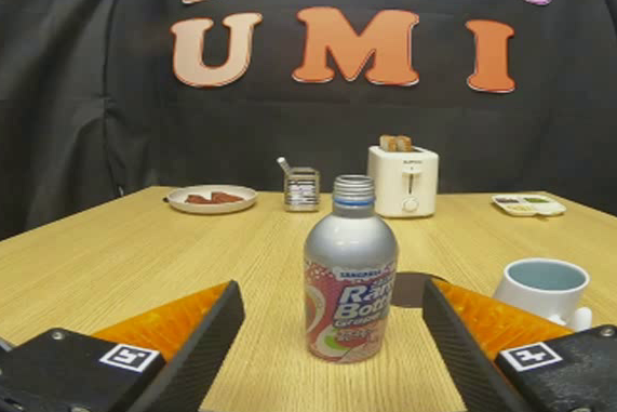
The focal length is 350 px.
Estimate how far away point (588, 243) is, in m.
0.457
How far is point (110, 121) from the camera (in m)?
0.983
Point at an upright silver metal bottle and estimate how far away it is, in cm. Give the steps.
Position in the image: (350, 281)
Edge pixels: (304, 269), (396, 269)
Apparent span = 396 − 304 = 92 px
Real span ≈ 6.1 cm
Depth = focal length × real span ÷ apparent span = 350 × 6.1 ÷ 92 = 23.2 cm
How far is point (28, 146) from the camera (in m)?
0.756
